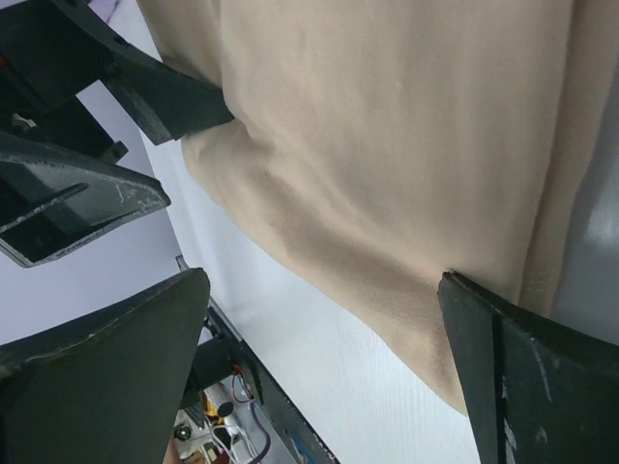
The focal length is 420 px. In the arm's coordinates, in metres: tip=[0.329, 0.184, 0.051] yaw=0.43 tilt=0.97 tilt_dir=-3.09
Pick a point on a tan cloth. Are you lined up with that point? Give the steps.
Tan cloth: pixel (418, 105)
Where the gripper would land, going straight down: (390, 250)
Offset right in the image ≈ 0.008 m
Offset up in the image ≈ 0.058 m
Image right, in the arm's axes = (cos(yaw), sin(yaw)) = (cos(0.43), sin(0.43)) = (0.909, 0.417)
Image up, in the arm's axes = (-sin(yaw), cos(yaw)) = (-0.417, 0.909)
Move = offset right * image right + offset up * image up = 0.008 * (0.909, 0.417) + 0.058 * (-0.417, 0.909) = (-0.017, 0.056) m
Goal = tip + move = (0.329, 0.184) + (-0.017, 0.056) = (0.312, 0.240) m
Length of the move = sqrt((-0.017)^2 + 0.056^2) = 0.059 m
Lined up (within 0.02 m)? 0.059 >= 0.02, so no
